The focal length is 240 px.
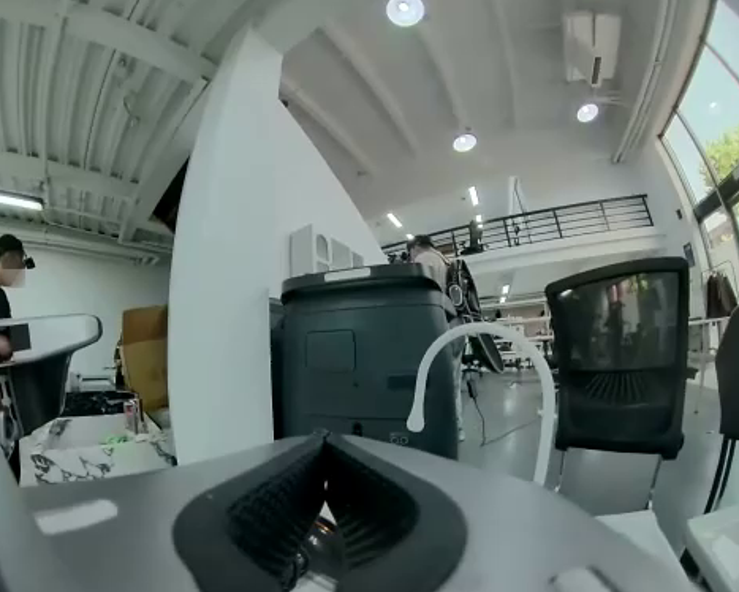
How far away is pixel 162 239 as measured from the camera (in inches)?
102.57

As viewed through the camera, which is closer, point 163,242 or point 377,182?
point 163,242

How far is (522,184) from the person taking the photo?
17.119 ft

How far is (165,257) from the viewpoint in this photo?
111.77 inches

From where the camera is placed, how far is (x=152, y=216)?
2043 mm

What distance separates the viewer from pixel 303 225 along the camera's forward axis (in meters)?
2.25

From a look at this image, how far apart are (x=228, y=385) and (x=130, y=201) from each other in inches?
107.69

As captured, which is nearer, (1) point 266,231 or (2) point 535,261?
(1) point 266,231

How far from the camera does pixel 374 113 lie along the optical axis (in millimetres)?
4830

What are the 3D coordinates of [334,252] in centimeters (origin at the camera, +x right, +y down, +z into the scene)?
(-33.9, -43.7, 234.7)

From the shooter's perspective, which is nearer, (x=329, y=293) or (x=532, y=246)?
(x=329, y=293)

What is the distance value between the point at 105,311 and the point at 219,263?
3869 millimetres

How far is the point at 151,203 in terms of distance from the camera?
5.938 ft

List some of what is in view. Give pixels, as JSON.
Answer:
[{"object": "high ribbed ceiling", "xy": [10, 84]}]

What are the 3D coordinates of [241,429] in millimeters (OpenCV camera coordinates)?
(-341, 366, 530)

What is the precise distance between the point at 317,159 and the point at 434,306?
287.1 centimetres

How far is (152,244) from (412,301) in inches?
147.56

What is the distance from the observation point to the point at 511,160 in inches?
195.79
